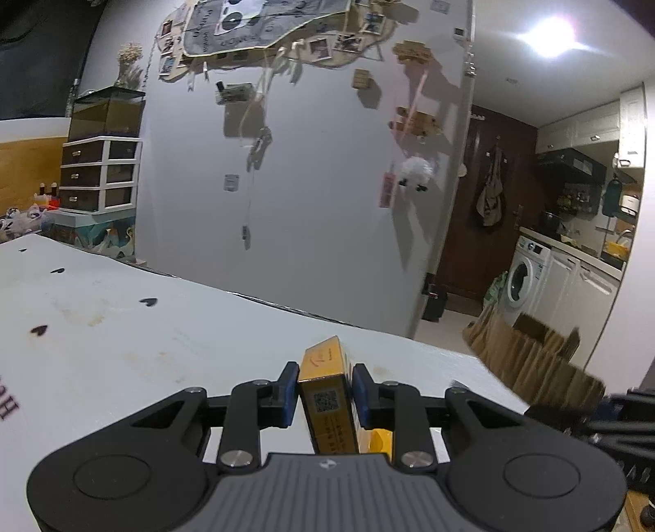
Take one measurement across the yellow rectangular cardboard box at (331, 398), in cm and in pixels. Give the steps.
Actual span: about 1.9 cm
Edges: (303, 405), (350, 394)
Span in the image = sqrt((350 - 303)^2 + (405 - 394)^2) = 48 px
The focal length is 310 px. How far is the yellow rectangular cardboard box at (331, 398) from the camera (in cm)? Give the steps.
Depth = focal length * actual span / span in the image = 310 * 1.9 / 48 = 12.3 cm
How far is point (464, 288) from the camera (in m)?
2.882
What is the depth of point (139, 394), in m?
0.230
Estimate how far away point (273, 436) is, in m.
0.225
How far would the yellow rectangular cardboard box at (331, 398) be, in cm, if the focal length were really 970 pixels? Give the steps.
Depth = focal length * actual span / span in the image = 970 * 1.9 / 48 = 38.4 cm
